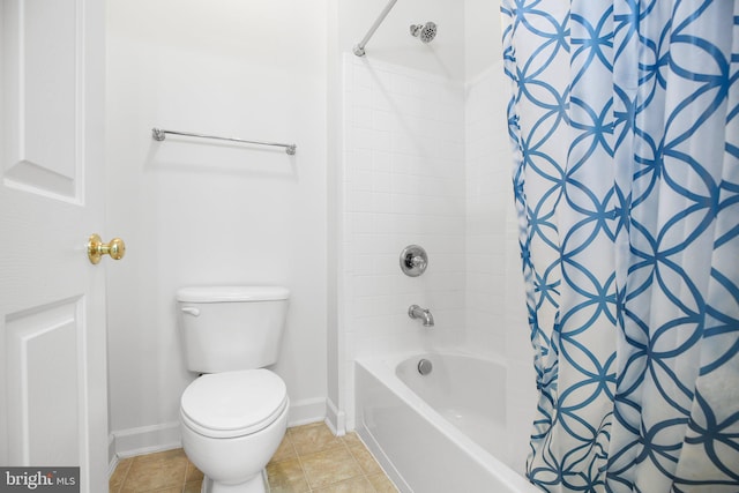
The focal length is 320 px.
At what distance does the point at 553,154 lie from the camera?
2.19 feet

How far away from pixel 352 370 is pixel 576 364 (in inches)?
46.4

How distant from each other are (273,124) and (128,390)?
1420mm

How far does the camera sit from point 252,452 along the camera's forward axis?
973mm

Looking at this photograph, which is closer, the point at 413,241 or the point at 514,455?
the point at 514,455

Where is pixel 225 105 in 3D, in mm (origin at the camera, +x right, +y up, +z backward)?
(-701, 687, -1573)

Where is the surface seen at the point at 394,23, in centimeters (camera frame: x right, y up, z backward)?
(13, 118, -171)

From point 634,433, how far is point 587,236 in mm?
340

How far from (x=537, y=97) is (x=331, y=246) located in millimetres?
1191

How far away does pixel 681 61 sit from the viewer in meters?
0.46

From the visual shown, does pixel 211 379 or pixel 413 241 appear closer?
pixel 211 379

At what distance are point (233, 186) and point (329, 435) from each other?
1320 mm

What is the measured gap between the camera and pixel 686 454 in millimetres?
458

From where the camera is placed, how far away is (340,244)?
160 cm

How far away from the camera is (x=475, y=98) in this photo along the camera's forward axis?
1830 mm

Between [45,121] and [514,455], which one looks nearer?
[45,121]

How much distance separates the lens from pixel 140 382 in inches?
57.5

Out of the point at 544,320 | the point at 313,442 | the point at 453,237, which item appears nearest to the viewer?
the point at 544,320

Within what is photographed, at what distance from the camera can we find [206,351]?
4.50 ft

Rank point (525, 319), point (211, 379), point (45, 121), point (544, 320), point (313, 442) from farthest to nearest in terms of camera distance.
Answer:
point (313, 442)
point (211, 379)
point (525, 319)
point (544, 320)
point (45, 121)

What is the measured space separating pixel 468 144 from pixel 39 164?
5.98 ft

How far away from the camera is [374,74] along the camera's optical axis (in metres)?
1.67

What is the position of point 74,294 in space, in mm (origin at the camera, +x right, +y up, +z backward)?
(-534, -88, -584)
